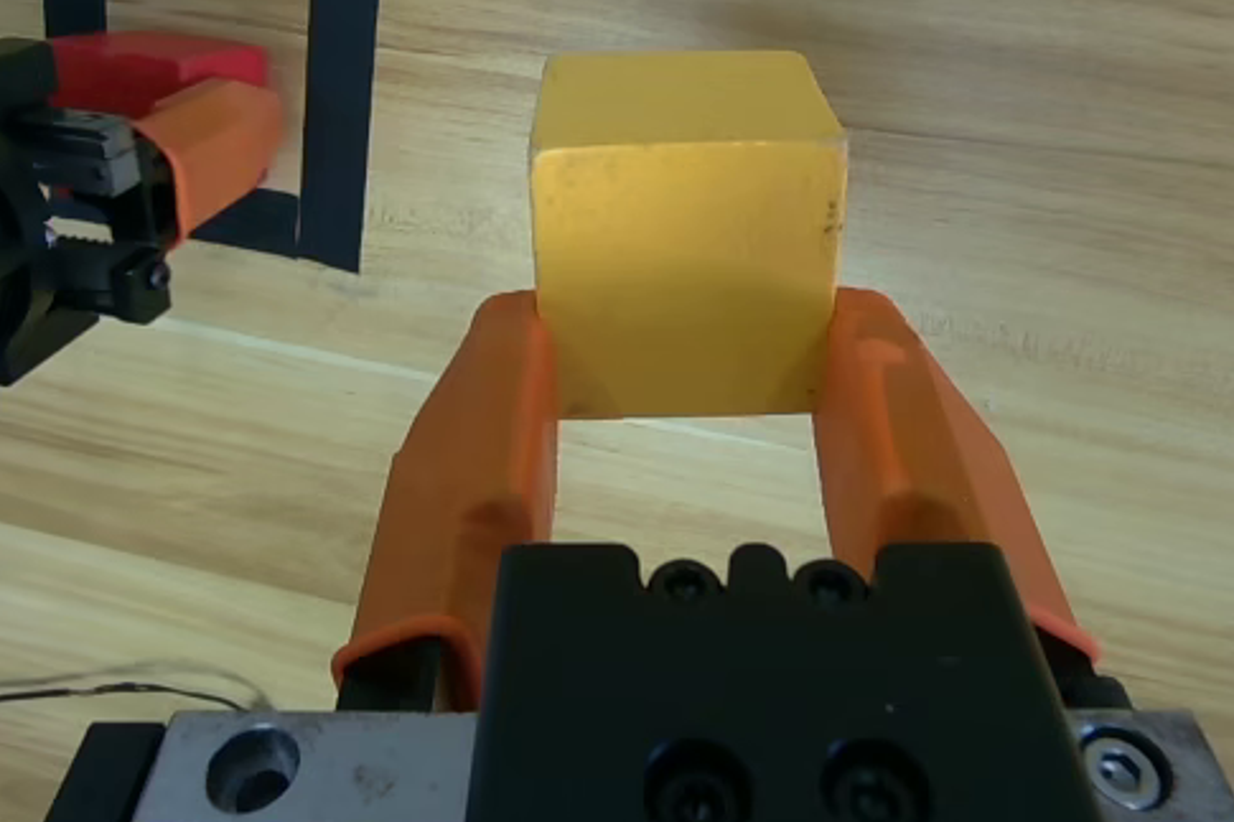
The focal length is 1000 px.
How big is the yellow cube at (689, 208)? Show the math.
Physical size: about 5.3 cm
Opposite edges: (689, 52), (689, 413)
Apparent size = 413 - 52 = 361 px
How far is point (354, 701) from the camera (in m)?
0.084
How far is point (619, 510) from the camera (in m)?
0.309
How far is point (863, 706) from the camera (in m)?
0.069
